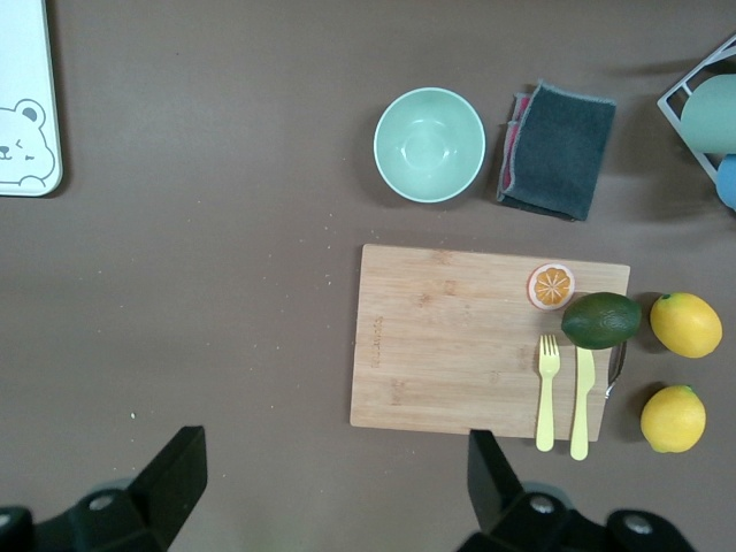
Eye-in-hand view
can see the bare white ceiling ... Nope.
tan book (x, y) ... No tan book visible.
